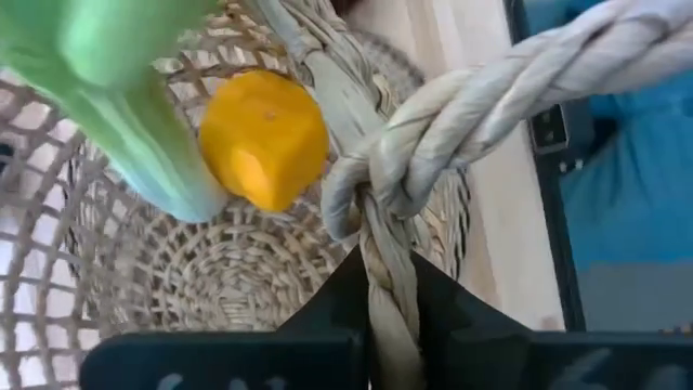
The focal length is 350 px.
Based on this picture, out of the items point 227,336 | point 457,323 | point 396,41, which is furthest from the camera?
point 396,41

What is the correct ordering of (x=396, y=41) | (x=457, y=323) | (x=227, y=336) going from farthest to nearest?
(x=396, y=41) → (x=457, y=323) → (x=227, y=336)

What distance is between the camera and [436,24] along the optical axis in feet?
1.124

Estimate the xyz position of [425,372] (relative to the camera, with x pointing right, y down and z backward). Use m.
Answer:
(0.014, 0.033, -0.067)

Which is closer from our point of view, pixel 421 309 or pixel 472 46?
pixel 421 309

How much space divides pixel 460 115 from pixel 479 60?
0.319 m

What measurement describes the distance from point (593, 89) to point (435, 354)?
0.058 meters

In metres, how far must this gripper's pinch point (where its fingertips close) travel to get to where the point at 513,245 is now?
0.290

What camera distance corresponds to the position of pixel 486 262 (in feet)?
1.152

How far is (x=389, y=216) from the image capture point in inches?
3.05

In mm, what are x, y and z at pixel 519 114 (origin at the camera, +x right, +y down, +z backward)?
(33, -16, -68)

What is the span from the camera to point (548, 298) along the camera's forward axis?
1.171ft

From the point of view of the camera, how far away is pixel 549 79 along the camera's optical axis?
0.066m

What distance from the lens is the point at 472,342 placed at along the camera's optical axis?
4.8cm

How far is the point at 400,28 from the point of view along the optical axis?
1.118 feet

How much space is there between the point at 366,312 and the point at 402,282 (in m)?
0.014

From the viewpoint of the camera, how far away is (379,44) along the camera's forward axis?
0.338m

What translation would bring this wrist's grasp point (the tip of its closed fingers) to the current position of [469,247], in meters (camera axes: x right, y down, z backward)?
(0.110, 0.030, -0.240)

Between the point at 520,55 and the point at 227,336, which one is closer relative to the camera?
the point at 227,336

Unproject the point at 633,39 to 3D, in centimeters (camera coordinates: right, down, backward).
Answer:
(5.1, -2.8, -6.2)

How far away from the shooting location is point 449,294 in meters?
0.072

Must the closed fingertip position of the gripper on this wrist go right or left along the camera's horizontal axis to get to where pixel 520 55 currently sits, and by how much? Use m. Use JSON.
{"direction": "right", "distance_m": 0.023}

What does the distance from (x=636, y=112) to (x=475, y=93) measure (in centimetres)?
57.2

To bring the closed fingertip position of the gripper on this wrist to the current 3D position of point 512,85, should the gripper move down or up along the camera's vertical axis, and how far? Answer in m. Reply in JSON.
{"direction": "up", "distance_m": 0.041}
